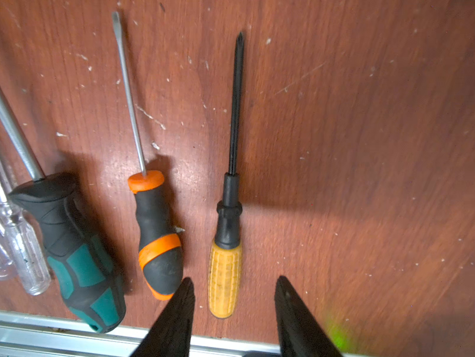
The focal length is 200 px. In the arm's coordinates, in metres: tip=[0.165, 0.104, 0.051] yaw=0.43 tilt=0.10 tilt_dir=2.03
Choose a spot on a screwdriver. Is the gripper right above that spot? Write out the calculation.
Screwdriver: at (160, 242)
Where the gripper would land: (239, 243)
Gap right in the image: about -0.047 m
Gap up in the image: about 0.005 m
Image right, in the arm's axes = (cos(yaw), sin(yaw)) = (cos(0.43), sin(0.43)) = (0.909, 0.417)
Image up, in the arm's axes = (-sin(yaw), cos(yaw)) = (-0.417, 0.909)
Move = gap right * image right + gap up * image up = -0.047 * (0.909, 0.417) + 0.005 * (-0.417, 0.909) = (-0.045, -0.015) m
Target = tip + move = (0.165, 0.104) + (-0.045, -0.015) = (0.120, 0.089) m
Distance to move = sqrt((-0.045)^2 + (-0.015)^2) = 0.047 m
Lined up (within 0.02 m)? 0.047 >= 0.02, so no
